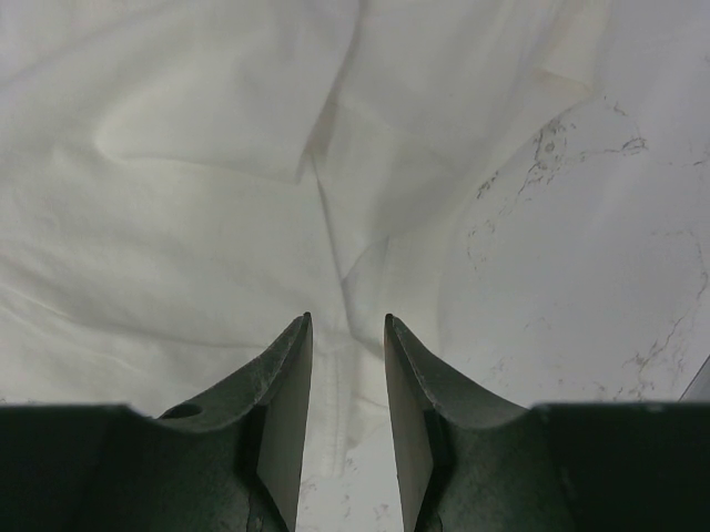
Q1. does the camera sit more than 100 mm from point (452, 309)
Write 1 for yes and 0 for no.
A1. 1

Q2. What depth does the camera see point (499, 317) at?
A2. 21.9 cm

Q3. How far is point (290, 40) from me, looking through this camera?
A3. 14.8 cm

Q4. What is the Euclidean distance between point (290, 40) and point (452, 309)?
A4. 13.8 cm

